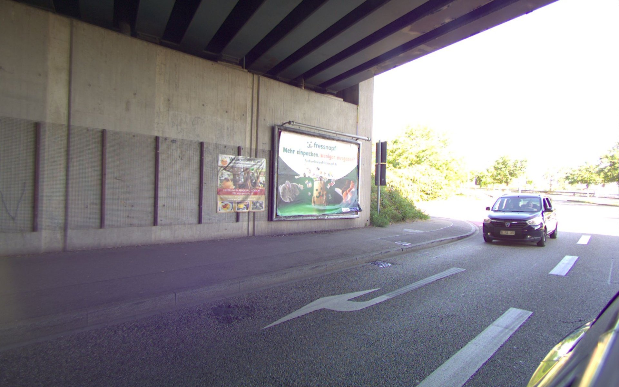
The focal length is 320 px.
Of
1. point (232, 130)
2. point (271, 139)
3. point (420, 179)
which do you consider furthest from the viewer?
point (420, 179)

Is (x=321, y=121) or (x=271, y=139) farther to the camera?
(x=321, y=121)

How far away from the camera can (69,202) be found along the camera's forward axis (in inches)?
251

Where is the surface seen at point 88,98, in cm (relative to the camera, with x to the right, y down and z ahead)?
(-443, -180, 654)

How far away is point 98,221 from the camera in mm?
6668

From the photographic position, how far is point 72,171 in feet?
21.0

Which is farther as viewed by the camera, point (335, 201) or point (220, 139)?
point (335, 201)

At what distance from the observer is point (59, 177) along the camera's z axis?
20.7 ft

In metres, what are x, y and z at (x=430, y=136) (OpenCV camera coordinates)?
(24.48, -9.89, 62.34)

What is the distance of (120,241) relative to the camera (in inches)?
273

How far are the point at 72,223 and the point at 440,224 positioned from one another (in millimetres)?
12865

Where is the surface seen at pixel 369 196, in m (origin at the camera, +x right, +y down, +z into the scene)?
(3.09, 0.31, 15.28)

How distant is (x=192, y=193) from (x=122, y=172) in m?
1.60

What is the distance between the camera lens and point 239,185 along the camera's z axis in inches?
344

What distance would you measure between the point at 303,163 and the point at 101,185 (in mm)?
5478

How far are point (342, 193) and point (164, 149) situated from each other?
6044 mm

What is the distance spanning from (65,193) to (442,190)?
1982 inches

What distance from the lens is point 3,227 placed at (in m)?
5.75

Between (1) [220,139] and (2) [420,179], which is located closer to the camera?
(1) [220,139]

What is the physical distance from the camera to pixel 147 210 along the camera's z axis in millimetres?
7285

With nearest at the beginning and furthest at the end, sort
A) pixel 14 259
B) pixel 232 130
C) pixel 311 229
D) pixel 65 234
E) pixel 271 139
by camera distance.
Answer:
pixel 14 259 → pixel 65 234 → pixel 232 130 → pixel 271 139 → pixel 311 229

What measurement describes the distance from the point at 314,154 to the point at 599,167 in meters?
67.2

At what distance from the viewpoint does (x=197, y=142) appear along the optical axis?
8047mm
